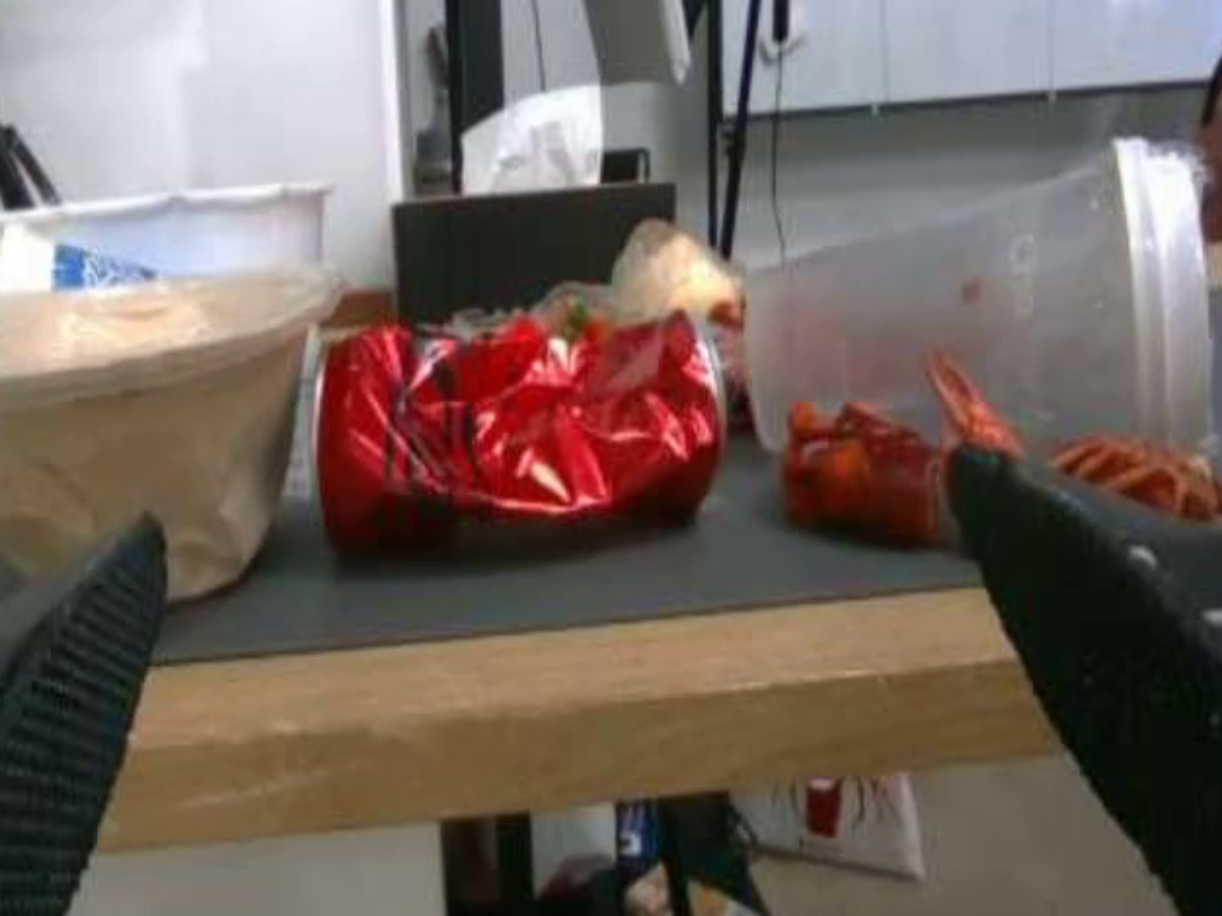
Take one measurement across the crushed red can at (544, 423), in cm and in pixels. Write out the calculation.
True span ≈ 13.0 cm
Edges: (316, 444), (722, 408)
Span in the image = √((722 − 316)² + (444 − 408)²) = 408 px
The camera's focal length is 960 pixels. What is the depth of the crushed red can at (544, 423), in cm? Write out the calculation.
Distance from the camera = focal length × true span ÷ span in the image = 960 × 13.0 ÷ 408 = 30.6 cm
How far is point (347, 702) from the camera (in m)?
0.240
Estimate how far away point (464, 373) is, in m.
0.329
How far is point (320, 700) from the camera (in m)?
0.241
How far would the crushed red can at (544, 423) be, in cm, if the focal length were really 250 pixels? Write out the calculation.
Distance from the camera = focal length × true span ÷ span in the image = 250 × 13.0 ÷ 408 = 8.0 cm
